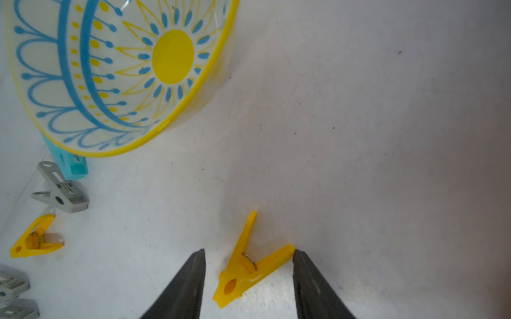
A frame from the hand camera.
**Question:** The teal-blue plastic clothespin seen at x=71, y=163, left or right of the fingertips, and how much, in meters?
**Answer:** From here, 0.147 m to the left.

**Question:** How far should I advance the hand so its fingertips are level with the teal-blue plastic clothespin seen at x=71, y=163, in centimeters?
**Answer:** Approx. 6.6 cm.

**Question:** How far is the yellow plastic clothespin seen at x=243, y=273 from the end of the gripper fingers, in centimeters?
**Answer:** About 1.5 cm.

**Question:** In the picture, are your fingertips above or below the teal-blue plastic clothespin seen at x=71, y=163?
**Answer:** The fingertips appear below the teal-blue plastic clothespin seen at x=71, y=163 in the picture.

